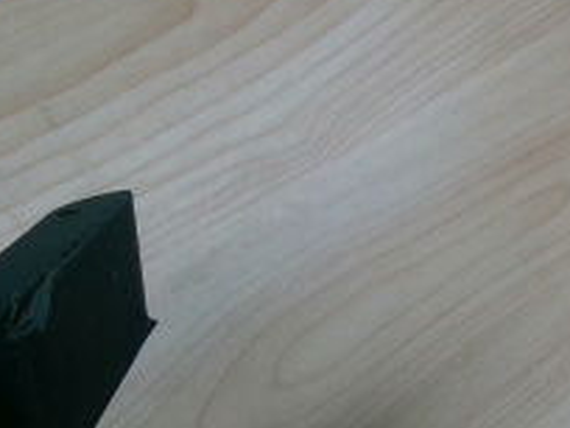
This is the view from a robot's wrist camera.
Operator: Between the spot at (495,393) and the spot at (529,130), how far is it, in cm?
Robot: 8.7 cm
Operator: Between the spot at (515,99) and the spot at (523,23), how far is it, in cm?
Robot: 3.5 cm
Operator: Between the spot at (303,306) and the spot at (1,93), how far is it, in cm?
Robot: 11.6 cm
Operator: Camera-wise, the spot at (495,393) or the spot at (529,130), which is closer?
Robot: the spot at (495,393)
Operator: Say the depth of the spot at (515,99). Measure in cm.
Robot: 19.8 cm
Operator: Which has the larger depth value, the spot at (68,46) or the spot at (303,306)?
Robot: the spot at (68,46)
